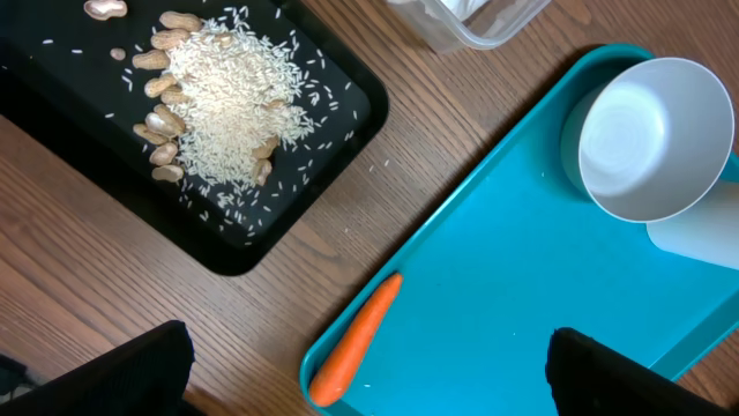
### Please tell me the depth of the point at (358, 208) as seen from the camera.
Close to 31.9 centimeters.

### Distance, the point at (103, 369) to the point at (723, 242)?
Just about 37.6 centimeters.

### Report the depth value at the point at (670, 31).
About 30.5 centimeters from the camera.

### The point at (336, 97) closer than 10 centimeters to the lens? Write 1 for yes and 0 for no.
0

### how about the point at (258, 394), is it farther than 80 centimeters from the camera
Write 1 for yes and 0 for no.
0

